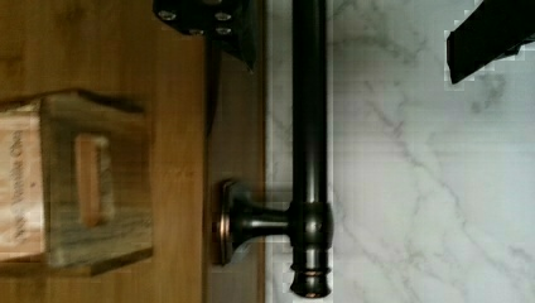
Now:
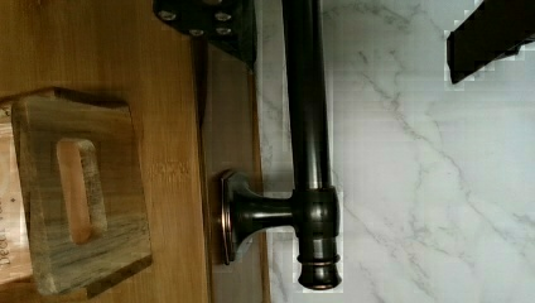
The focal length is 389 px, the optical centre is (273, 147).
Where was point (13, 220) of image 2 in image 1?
[32, 201]
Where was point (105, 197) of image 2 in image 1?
[114, 190]
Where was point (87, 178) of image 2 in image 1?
[100, 171]
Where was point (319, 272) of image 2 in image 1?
[310, 281]
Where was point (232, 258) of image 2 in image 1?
[228, 260]
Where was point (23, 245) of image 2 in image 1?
[38, 224]
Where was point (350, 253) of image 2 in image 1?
[345, 271]
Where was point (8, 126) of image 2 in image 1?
[35, 120]
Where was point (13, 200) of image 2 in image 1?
[33, 184]
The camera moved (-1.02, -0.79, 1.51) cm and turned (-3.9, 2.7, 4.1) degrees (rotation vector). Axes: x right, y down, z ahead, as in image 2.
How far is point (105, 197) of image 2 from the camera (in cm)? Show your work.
In image 1: (114, 190)
Lens distortion: small
Without the rotation = (114, 190) rotated by (3.9, -2.7, -4.1) degrees = (96, 176)
Shift in y = 176 - 197 = -21 px
Pixels from centre = 176 - 147 = 29 px
Depth = (focal length * move down - pixels from centre * move ahead) / shift = (389 * (-0.79) - 29 * 1.51) / (-21) = (-307.31 - 43.79) / (-21) = -351.1 / (-21) = 16.7 cm
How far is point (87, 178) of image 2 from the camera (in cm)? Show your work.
In image 1: (100, 171)
Lens distortion: small
Without the rotation = (100, 171) rotated by (3.9, -2.7, -4.1) degrees = (79, 158)
Shift in y = 158 - 178 = -20 px
Pixels from centre = 158 - 147 = 11 px
Depth = (focal length * move down - pixels from centre * move ahead) / shift = (389 * (-0.79) - 11 * 1.51) / (-20) = (-307.31 - 16.61) / (-20) = -323.92 / (-20) = 16.2 cm
